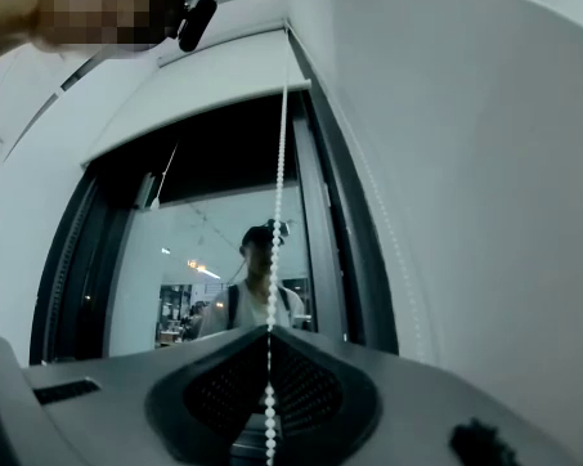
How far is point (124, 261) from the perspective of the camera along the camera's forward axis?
54.5cm

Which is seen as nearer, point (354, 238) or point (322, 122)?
point (354, 238)

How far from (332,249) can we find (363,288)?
0.076 meters

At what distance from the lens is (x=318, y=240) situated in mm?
275

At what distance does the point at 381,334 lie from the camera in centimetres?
18.8

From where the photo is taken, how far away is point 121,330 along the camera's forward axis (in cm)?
47.7

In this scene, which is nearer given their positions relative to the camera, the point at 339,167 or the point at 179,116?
the point at 339,167

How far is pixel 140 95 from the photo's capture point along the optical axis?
559mm

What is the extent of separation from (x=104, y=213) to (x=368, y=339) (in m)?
0.795

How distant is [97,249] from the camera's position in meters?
0.450

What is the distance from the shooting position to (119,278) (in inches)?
20.42

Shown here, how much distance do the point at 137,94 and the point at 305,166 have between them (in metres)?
0.880

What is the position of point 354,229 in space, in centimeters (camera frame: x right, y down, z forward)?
(7.8, -0.4, 23.7)

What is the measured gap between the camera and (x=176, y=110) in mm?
420

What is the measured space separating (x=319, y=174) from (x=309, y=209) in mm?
76

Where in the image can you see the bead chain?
[276,240]

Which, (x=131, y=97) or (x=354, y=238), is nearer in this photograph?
(x=354, y=238)

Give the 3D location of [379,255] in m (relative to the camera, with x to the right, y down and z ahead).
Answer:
(0.103, 0.026, 0.220)
